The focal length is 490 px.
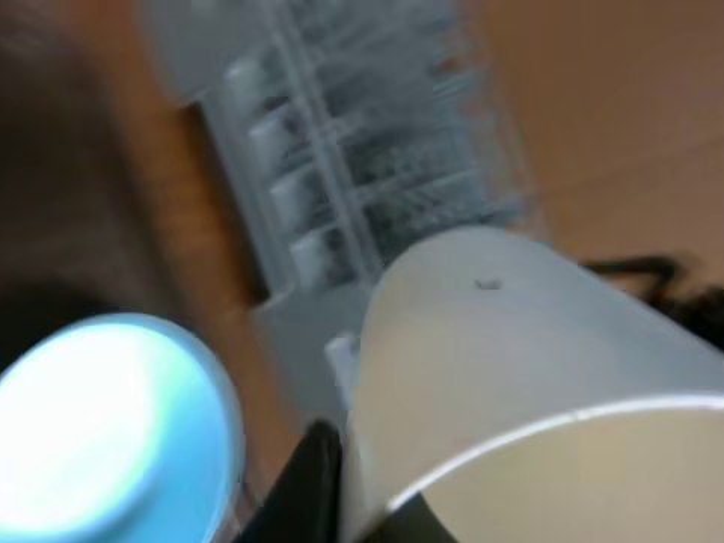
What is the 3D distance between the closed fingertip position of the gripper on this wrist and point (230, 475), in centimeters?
17.4

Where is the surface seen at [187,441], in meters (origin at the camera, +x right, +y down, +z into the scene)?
(-0.092, 0.089, 0.253)

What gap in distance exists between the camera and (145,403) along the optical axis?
0.256 metres

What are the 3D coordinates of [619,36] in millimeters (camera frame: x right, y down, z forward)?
(392, -358, 760)

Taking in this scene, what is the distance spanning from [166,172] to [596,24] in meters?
0.741

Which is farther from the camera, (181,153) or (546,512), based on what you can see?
(181,153)

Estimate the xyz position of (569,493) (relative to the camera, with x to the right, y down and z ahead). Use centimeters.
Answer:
(4.9, 5.2, 11.6)

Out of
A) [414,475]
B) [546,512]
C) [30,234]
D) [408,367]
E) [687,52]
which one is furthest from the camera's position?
[687,52]

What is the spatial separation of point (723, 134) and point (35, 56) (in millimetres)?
849

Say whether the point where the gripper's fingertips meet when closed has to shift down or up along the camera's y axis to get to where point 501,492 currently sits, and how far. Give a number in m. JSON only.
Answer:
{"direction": "down", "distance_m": 0.018}

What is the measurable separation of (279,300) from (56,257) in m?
0.141

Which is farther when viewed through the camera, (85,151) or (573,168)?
(573,168)

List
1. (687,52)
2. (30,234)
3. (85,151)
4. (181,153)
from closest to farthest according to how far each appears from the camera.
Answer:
(30,234) → (85,151) → (181,153) → (687,52)

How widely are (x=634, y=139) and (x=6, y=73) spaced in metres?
0.820

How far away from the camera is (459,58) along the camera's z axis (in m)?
0.719

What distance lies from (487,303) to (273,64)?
258mm

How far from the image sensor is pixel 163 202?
31.1 centimetres

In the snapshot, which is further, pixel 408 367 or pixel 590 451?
pixel 590 451

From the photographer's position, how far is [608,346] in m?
0.075

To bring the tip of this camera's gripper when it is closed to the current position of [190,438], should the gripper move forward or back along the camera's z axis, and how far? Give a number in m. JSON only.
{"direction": "forward", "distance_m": 0.157}

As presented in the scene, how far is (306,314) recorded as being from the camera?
33.3 cm

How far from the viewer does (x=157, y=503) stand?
0.794 feet

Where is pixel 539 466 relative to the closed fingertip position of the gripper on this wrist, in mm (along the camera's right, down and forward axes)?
(48, 13, 25)

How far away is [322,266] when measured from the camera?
32.0 cm

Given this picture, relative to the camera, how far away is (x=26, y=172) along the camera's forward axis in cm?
24.1

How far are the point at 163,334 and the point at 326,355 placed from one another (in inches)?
5.04

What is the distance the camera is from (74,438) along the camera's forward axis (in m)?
0.229
